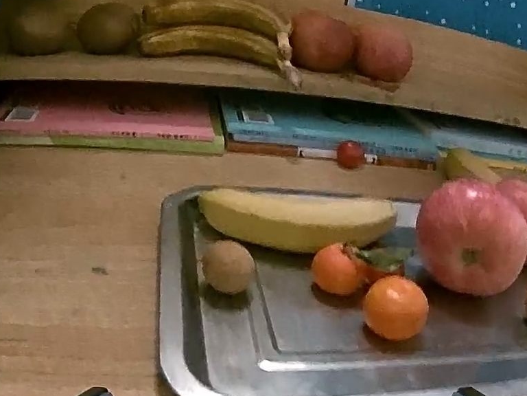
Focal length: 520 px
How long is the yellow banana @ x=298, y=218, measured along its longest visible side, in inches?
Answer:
Approximately 4.6 in
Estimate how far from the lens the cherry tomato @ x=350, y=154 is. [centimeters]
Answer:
Approximately 45.2 cm
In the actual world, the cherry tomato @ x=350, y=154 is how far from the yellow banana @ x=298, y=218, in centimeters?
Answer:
Approximately 17.9 cm
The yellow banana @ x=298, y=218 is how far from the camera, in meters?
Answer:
Approximately 0.297 m
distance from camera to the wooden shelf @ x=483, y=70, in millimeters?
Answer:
Approximately 587 mm
